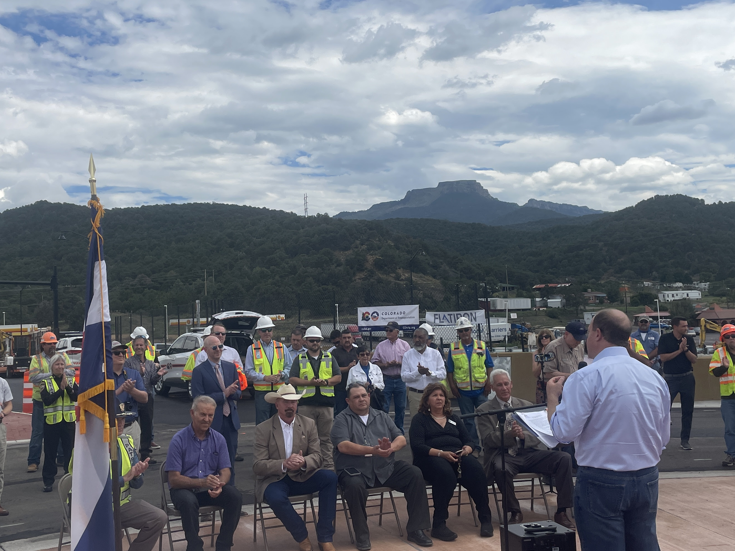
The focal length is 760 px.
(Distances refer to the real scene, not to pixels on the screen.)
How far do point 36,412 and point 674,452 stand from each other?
9.10 metres

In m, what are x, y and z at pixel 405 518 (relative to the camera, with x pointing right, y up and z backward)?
(0.38, -2.47, -7.82)

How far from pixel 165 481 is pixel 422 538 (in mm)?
2501

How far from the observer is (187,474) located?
6494 mm

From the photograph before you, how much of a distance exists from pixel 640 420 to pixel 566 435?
38cm

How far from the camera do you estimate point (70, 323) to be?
73.6 m

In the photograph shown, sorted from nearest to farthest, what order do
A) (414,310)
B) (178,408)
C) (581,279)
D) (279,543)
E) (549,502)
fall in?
(279,543), (549,502), (178,408), (414,310), (581,279)

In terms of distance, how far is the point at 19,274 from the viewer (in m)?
70.9

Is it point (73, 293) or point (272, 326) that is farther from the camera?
point (73, 293)

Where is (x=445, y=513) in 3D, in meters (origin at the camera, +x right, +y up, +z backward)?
(0.72, -2.21, -7.14)

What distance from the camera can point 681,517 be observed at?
24.9 feet

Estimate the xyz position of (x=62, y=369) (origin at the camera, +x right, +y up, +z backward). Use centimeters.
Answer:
(-371, -114, -922)

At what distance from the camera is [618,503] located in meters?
3.92

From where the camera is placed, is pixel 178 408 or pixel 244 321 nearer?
pixel 178 408

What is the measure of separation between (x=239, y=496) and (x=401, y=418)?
589cm

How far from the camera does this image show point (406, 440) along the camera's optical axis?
10.1 metres

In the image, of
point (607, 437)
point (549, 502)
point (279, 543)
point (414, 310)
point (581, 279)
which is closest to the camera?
point (607, 437)

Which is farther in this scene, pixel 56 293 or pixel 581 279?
pixel 581 279

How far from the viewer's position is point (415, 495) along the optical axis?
699cm

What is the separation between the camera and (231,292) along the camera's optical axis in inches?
2441

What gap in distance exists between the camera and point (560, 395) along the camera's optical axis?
4794 mm

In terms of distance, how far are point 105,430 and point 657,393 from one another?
3.21 meters

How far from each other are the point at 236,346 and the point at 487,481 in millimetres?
17364
